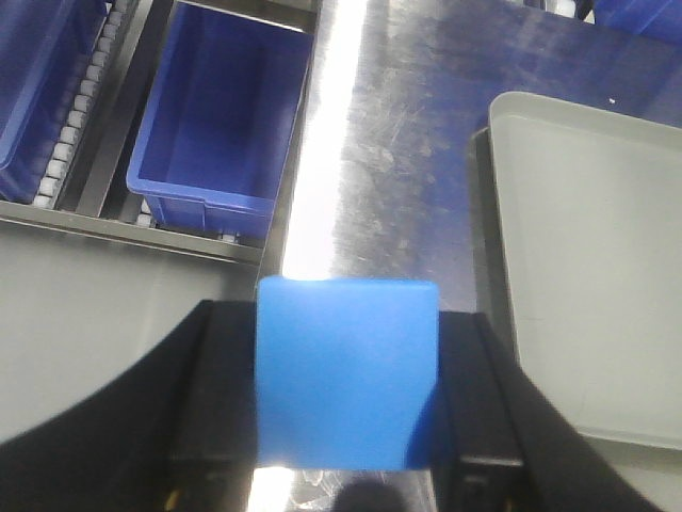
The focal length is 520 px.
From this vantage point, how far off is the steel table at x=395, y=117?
37.8 cm.
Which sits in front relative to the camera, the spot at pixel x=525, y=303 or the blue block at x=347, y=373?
The blue block at x=347, y=373.
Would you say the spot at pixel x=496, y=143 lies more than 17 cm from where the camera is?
Yes.
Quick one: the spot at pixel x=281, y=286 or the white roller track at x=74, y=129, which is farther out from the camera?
The white roller track at x=74, y=129.
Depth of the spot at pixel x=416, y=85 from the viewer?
39.9 cm.
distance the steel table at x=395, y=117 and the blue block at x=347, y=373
30.5 cm.
